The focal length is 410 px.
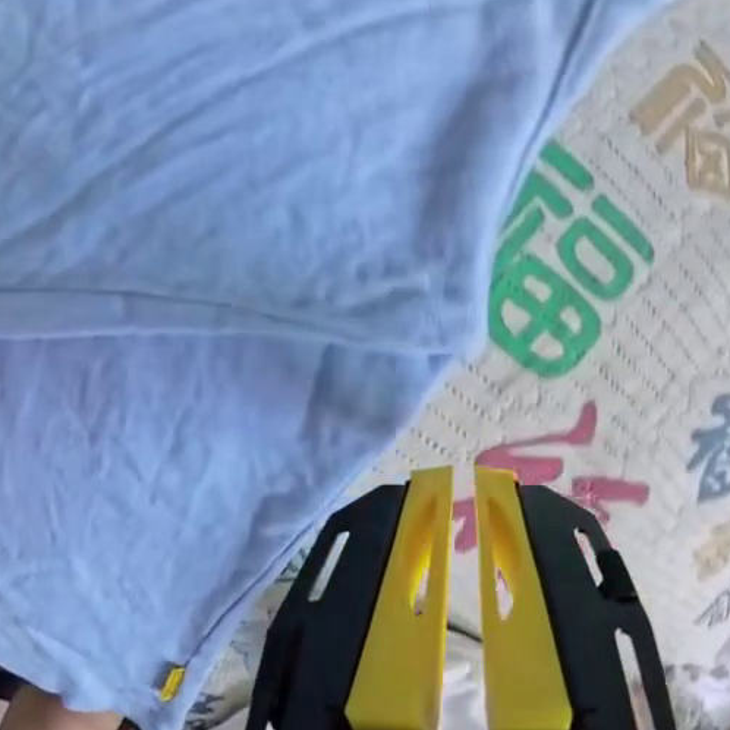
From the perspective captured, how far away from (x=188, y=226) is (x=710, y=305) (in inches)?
12.23

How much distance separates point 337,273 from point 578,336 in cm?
14.4

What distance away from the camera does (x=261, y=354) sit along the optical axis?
22.2 centimetres

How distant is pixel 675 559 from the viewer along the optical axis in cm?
27.7

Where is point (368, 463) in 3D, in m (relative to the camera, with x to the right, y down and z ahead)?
(0.001, 0.058, 0.243)

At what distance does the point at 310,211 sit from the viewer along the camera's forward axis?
19.9cm

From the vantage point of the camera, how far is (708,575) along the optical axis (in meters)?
0.28

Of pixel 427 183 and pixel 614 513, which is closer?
pixel 427 183

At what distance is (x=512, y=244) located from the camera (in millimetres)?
222

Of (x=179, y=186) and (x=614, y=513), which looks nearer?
(x=179, y=186)

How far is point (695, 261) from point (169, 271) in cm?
30.2

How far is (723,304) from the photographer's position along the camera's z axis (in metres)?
0.21

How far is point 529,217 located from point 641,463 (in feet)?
0.63

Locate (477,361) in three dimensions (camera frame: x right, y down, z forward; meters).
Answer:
(0.065, -0.004, 0.241)

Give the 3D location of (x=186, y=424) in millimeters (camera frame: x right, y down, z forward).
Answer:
(-104, 29, 234)

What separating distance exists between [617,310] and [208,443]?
0.843 ft

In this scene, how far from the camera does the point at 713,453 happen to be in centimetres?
24.5

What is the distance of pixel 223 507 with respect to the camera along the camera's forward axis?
0.26 meters

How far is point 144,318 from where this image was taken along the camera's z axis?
8.37 inches

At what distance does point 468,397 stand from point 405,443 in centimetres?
4.8

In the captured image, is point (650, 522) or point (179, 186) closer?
point (179, 186)
